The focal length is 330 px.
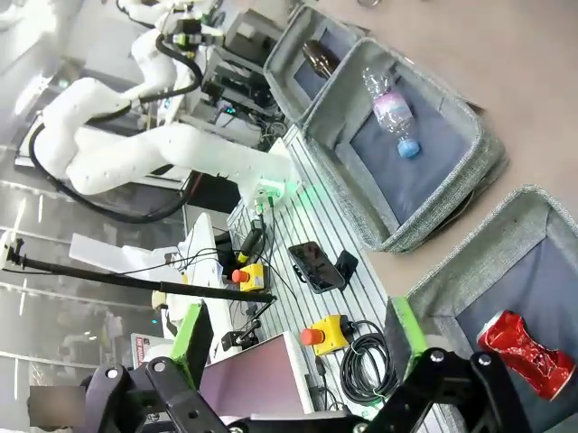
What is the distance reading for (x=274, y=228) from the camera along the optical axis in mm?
1014

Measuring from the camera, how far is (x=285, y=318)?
0.883m

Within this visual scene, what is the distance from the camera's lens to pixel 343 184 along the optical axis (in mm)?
516

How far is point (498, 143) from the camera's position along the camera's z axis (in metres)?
0.342

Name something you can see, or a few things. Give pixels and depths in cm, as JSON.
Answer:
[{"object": "red can", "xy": [527, 354], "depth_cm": 26.2}]

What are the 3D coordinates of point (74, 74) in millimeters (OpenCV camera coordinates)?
(-2828, -1966, 3358)

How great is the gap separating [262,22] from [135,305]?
2.538 m

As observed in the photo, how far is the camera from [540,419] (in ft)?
0.811

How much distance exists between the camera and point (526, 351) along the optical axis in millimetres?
265

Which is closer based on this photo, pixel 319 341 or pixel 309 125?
pixel 309 125

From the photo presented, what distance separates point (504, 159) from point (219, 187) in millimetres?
1805

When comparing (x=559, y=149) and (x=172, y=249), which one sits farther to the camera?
(x=172, y=249)

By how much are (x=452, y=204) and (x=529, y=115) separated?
6.62 inches

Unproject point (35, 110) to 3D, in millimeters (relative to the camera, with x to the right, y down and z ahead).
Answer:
(-3155, -1408, 3043)

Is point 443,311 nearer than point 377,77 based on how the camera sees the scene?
Yes

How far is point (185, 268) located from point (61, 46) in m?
3.866

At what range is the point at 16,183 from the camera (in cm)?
257.3

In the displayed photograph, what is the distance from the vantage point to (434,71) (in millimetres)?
466
